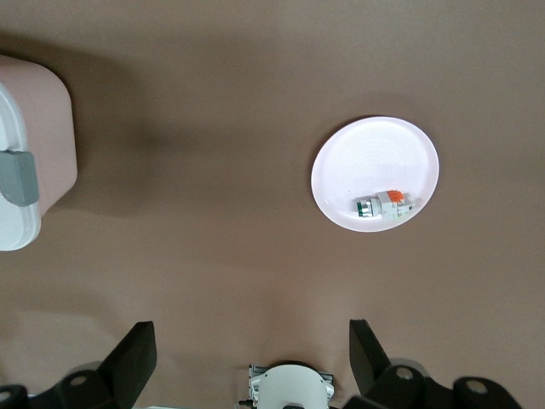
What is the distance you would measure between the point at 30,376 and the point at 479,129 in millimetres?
1091

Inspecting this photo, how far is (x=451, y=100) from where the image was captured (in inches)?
17.58

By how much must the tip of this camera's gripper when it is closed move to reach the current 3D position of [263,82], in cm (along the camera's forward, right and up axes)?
(28.6, -0.4, 22.9)

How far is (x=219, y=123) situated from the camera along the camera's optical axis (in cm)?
48.0

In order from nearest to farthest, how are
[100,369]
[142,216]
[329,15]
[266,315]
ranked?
1. [100,369]
2. [329,15]
3. [142,216]
4. [266,315]

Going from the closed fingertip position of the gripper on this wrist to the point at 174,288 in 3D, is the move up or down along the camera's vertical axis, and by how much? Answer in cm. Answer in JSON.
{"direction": "down", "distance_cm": 10.1}

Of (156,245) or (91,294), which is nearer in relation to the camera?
(156,245)

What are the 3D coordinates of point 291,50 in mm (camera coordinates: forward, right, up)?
(429, 23, 203)

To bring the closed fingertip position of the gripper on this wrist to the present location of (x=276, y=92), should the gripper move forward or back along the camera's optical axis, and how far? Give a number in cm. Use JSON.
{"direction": "forward", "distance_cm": 29.1}

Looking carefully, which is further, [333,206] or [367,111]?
[333,206]

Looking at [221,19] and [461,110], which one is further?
[461,110]

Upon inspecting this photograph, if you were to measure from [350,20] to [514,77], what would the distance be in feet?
0.754

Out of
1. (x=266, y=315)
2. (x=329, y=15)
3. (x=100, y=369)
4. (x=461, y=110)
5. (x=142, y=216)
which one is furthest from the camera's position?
(x=266, y=315)

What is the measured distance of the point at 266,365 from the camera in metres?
0.733

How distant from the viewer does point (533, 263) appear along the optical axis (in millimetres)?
565

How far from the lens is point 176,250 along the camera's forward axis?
0.593 meters

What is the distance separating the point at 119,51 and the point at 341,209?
391 millimetres

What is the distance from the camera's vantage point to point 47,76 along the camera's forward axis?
0.430 metres

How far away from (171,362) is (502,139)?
0.776 metres

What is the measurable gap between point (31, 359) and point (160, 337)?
0.341 m

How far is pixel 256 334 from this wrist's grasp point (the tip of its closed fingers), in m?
0.564

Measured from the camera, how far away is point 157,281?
632 mm

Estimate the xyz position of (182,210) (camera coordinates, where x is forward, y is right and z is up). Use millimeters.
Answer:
(553, -154, -7)

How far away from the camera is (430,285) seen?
1.968 ft

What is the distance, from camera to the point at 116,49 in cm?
44.0

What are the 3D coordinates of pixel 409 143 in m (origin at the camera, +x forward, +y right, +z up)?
(0.473, 0.194, 0.090)

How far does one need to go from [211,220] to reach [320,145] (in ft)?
0.724
